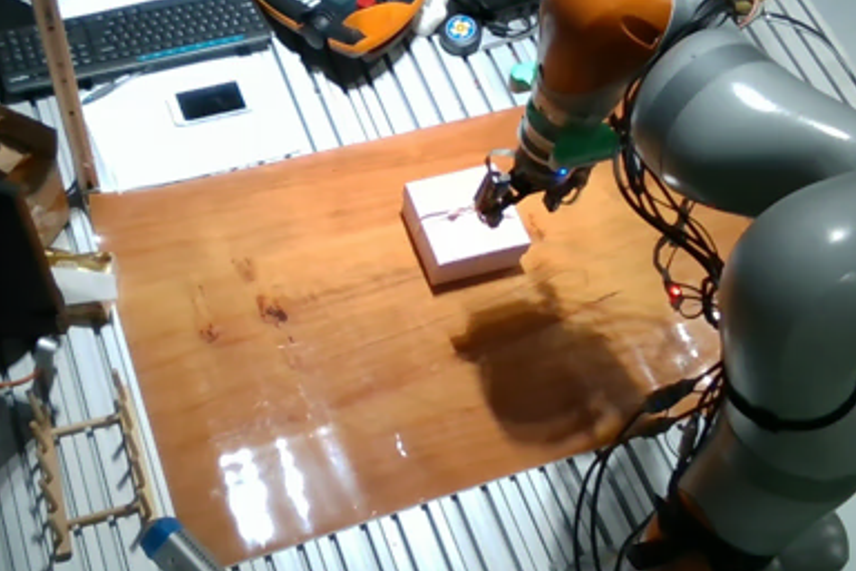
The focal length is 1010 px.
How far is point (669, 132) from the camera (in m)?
0.852
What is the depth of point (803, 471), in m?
0.829
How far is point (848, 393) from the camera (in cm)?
76.7
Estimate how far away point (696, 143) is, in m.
0.832
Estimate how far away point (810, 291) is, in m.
0.693
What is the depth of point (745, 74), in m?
0.826
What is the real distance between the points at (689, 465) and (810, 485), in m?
0.125
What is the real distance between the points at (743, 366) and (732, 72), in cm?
24.6
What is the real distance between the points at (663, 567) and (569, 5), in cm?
53.9
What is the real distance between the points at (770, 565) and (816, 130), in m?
0.381
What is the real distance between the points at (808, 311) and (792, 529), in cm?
26.4
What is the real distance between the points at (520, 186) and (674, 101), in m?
0.406
